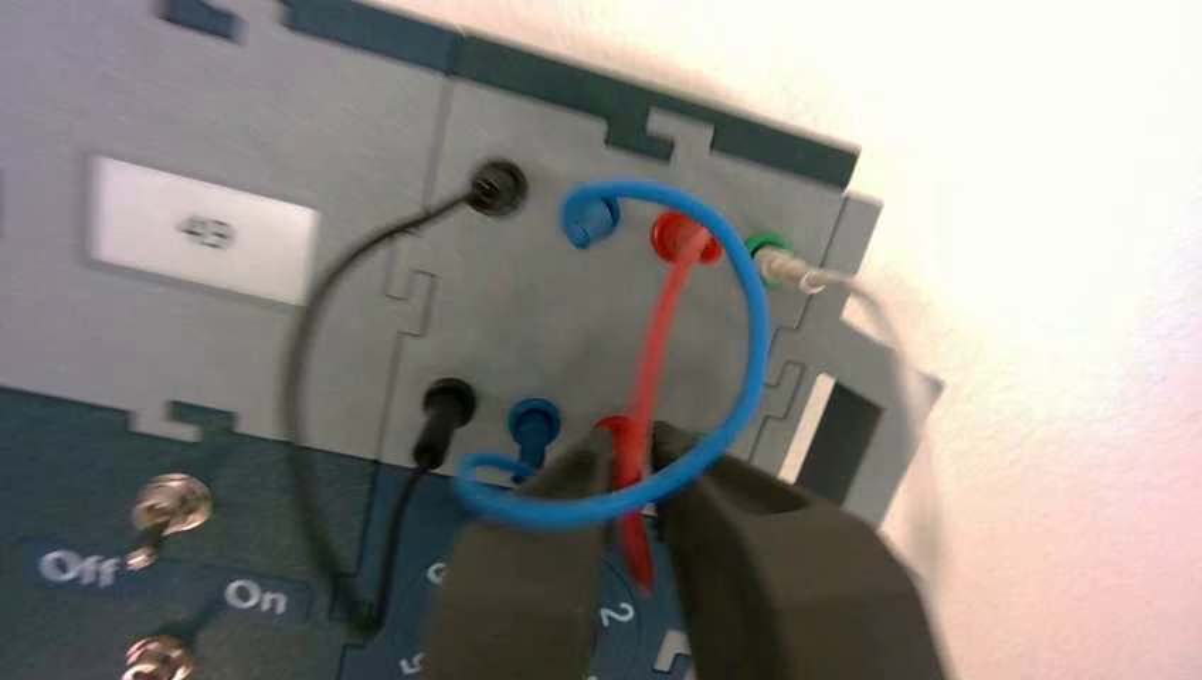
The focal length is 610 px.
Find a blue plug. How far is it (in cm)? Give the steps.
Pixel: (536, 414)
Opposite edges: (519, 453), (545, 400)
Size in pixels = sqrt((545 - 519)**2 + (453 - 400)**2) = 59 px
Real size ~ 1.6 cm
Distance = focal length * real size / size in pixels = 610 * 1.6 / 59 = 16.5 cm
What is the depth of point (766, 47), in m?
0.22
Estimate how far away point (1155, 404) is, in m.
0.28
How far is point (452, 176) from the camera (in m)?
0.14
